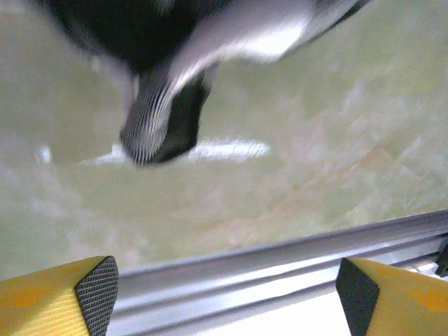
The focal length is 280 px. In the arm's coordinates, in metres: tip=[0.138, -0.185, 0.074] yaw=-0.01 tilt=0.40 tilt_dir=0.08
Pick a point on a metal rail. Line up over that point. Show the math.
Metal rail: pixel (280, 255)
Going straight down, the gripper lands at: (181, 172)
Gap right in the image ≈ 0.073 m
Gap up in the image ≈ -0.090 m
Image right, in the arm's axes = (cos(yaw), sin(yaw)) = (cos(-0.01), sin(-0.01)) = (1.000, -0.010)
Image up, in the arm's axes = (-sin(yaw), cos(yaw)) = (0.010, 1.000)
Move = gap right × image right + gap up × image up = 0.073 × (1.000, -0.010) + (-0.090) × (0.010, 1.000) = (0.072, -0.091) m
New position = tip + move = (0.138, -0.185) + (0.072, -0.091) = (0.210, -0.276) m
Length of the move = √(0.072² + (-0.091)²) = 0.116 m
Lined up before moving (within 0.02 m)? 0.116 ≥ 0.02, so no
